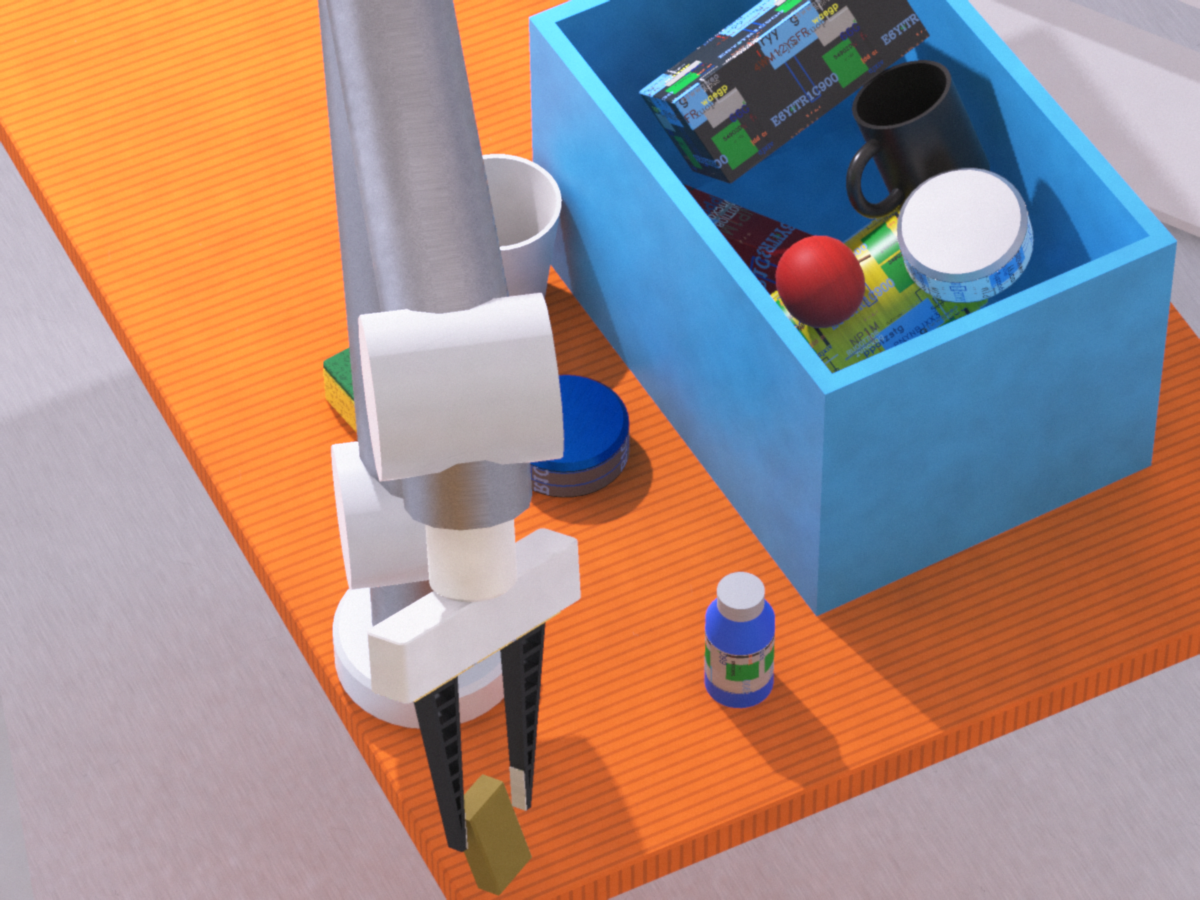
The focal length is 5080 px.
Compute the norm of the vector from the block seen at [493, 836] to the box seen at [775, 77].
0.64 metres
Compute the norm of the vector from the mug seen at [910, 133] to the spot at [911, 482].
0.23 metres
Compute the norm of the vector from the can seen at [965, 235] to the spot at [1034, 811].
1.02 metres
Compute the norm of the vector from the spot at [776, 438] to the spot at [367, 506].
0.29 metres
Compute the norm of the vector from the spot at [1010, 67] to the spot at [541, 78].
0.31 metres
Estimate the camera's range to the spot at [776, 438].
3.24 metres
